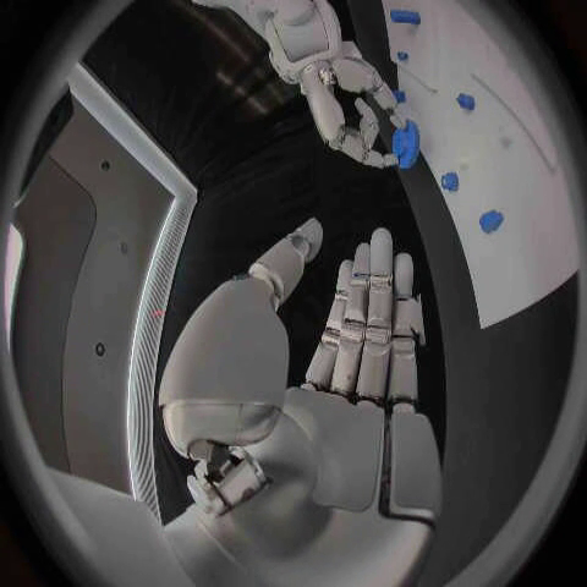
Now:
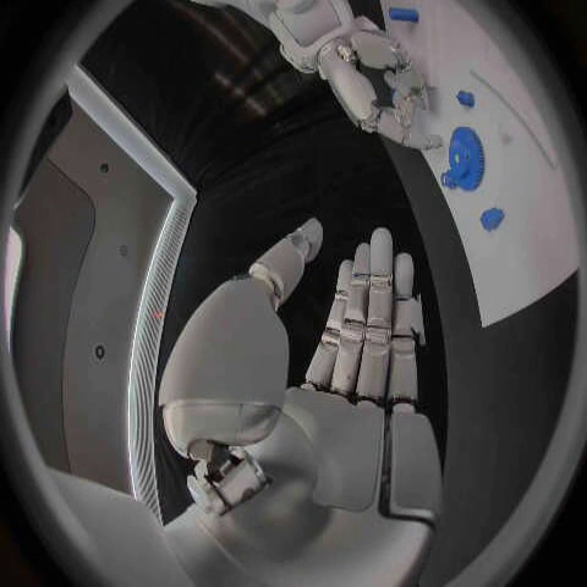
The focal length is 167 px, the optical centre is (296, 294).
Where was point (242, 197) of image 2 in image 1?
[243, 197]
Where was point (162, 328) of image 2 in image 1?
[162, 327]
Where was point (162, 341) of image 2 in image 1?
[162, 340]
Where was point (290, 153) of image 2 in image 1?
[290, 153]
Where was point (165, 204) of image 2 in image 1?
[166, 203]
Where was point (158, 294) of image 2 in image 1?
[158, 293]
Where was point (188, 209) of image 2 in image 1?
[189, 208]
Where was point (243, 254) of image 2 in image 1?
[244, 254]
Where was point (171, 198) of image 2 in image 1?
[172, 197]
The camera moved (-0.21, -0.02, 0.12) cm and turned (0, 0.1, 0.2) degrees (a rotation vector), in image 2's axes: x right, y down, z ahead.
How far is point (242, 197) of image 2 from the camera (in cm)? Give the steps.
In image 1: (243, 197)
Lens distortion: too large to triangulate
Depth ~ 114.7 cm
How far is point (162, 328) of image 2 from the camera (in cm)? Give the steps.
In image 1: (162, 327)
Lens distortion: too large to triangulate
Depth ~ 112.5 cm
